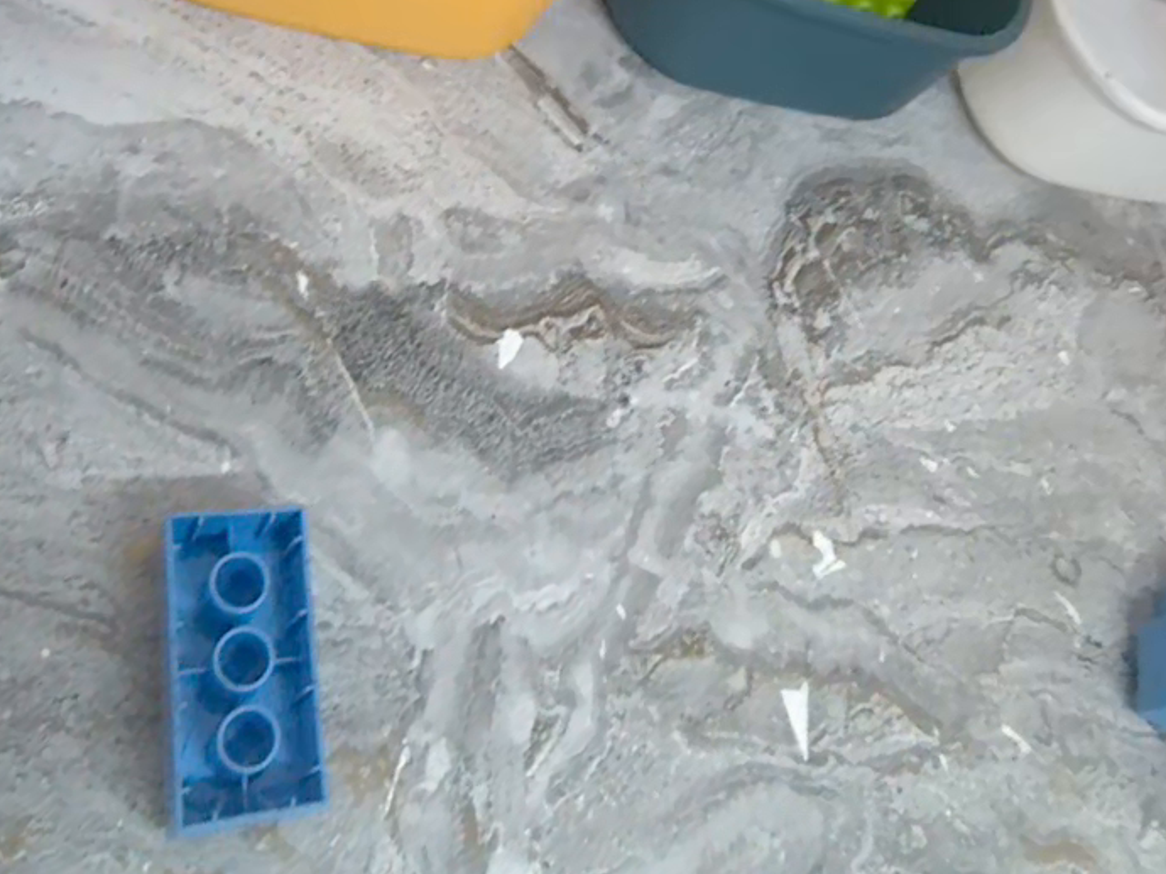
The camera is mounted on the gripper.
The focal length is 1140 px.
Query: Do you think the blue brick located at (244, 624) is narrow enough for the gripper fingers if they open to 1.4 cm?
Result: no
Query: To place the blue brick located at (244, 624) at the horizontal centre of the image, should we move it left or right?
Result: right
